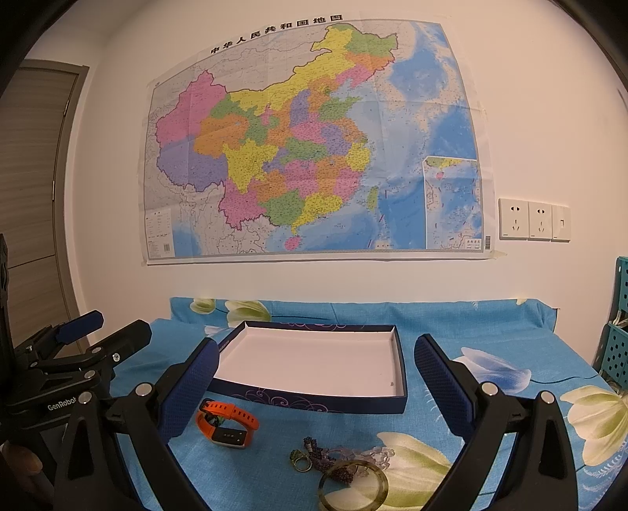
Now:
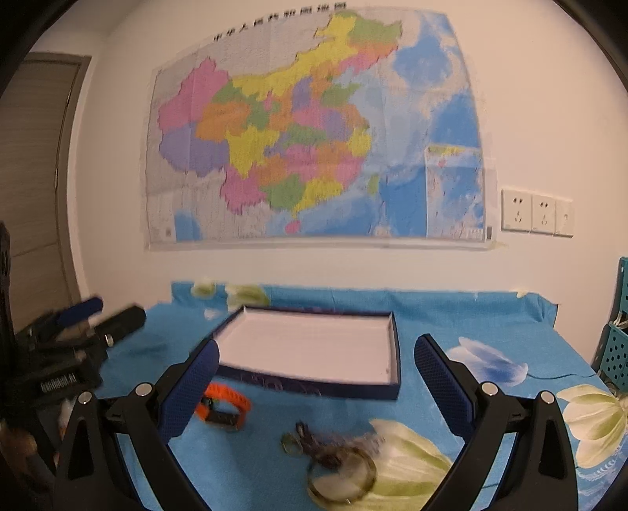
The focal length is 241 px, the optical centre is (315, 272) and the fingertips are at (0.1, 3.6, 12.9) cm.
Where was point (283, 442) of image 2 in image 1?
[292, 458]
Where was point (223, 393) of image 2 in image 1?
[227, 410]
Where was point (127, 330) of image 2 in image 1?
[134, 348]
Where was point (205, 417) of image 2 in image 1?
[210, 435]
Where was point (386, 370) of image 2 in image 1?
[391, 383]
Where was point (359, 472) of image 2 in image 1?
[371, 485]
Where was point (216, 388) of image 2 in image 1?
[220, 406]
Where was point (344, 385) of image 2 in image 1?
[350, 399]
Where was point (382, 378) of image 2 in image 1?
[388, 391]
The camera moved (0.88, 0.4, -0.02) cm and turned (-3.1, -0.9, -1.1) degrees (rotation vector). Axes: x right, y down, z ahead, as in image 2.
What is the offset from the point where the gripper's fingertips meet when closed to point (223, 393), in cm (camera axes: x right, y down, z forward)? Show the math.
Same point in image 1: (227, 410)
Lens distortion: too large to triangulate
Estimated depth: about 20.5 cm
Right of the camera: about -9.2 cm
Down from the camera: about 12.0 cm
Offset = (right, down, depth) - fingertips = (-9.2, 12.0, 20.5) - (0.1, 3.6, 12.9) = (-9.3, 8.4, 7.6) cm
Would the fingertips close on that exact spot? no
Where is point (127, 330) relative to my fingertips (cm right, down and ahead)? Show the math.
Same point in image 1: (134, 348)
Lens distortion: too large to triangulate
Estimated depth: about 11.5 cm
Right of the camera: about -11.9 cm
Down from the camera: about 3.7 cm
Offset = (right, down, depth) - fingertips = (-11.9, 3.7, 11.5) - (0.1, 3.6, 12.9) = (-12.0, 0.1, -1.4) cm
Would the fingertips close on that exact spot? no
